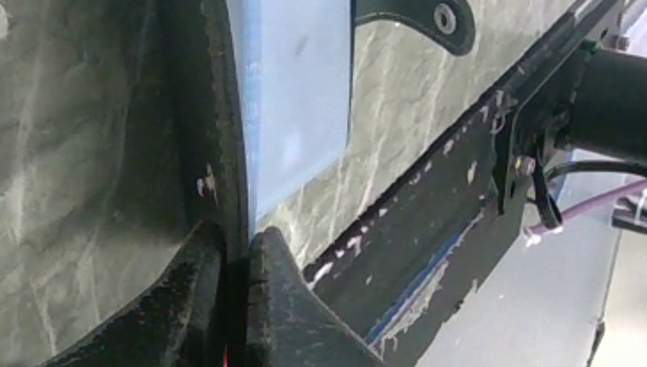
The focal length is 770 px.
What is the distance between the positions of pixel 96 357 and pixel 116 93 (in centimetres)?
10.4

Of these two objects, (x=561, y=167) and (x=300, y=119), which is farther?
(x=561, y=167)

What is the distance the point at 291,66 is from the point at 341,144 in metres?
0.046

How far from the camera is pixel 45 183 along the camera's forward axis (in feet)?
0.544

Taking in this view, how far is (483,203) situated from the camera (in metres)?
0.420

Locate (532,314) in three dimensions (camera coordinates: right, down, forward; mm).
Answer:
(162, 101, 612)

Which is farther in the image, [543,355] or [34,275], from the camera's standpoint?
[543,355]

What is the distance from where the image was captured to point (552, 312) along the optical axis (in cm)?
67.8

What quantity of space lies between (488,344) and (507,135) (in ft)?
0.560

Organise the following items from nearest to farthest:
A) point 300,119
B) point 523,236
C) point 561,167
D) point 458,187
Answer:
point 300,119
point 458,187
point 561,167
point 523,236

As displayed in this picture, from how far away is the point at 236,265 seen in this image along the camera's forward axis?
0.411 feet

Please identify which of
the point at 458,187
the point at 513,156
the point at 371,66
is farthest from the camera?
the point at 513,156

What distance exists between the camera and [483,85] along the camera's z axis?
37.7 cm

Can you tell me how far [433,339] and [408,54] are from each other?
173mm

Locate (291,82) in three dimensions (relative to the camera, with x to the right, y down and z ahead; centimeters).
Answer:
(-0.9, -2.9, 21.6)

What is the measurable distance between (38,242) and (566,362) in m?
0.732

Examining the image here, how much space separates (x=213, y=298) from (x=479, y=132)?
11.87 inches

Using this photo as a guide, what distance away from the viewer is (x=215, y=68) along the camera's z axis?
0.118m

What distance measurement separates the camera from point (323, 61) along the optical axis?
0.749ft

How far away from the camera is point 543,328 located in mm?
667

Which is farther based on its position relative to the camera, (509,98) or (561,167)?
(561,167)

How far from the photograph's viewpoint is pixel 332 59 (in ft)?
0.761

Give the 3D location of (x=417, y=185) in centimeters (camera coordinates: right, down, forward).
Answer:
(4.1, 0.0, 34.2)
